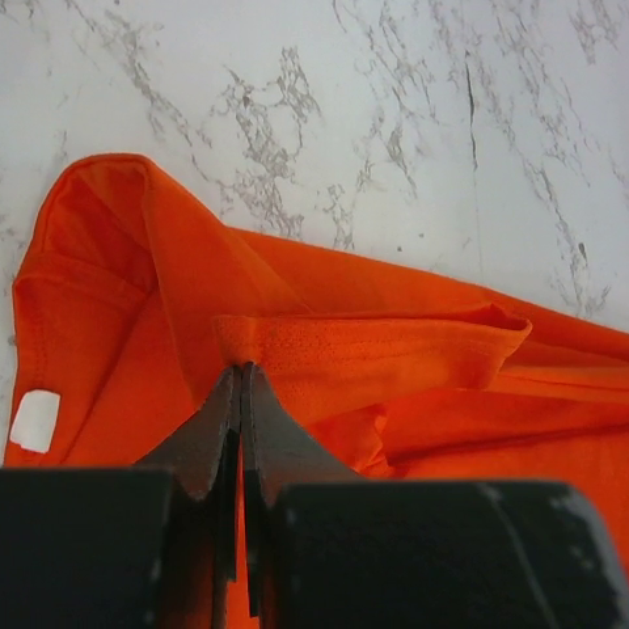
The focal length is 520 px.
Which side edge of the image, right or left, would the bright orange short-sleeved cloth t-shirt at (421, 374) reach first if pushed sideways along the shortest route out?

right

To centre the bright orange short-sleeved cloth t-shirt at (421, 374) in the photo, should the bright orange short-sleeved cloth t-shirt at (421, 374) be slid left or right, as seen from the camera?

left

